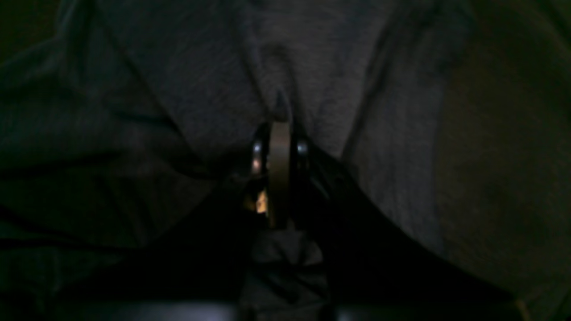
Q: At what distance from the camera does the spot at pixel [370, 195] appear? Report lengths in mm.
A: The camera is 144 millimetres from the spot at pixel [370, 195].
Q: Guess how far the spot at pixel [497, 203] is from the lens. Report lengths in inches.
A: About 5.7 inches.
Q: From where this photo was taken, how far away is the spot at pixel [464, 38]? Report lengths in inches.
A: Roughly 5.1 inches from the viewpoint.
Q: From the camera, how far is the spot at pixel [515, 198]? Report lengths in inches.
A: Roughly 5.7 inches from the viewpoint.
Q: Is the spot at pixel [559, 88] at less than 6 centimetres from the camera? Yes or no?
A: No
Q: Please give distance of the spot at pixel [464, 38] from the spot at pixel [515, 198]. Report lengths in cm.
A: It comes to 9.9 centimetres.
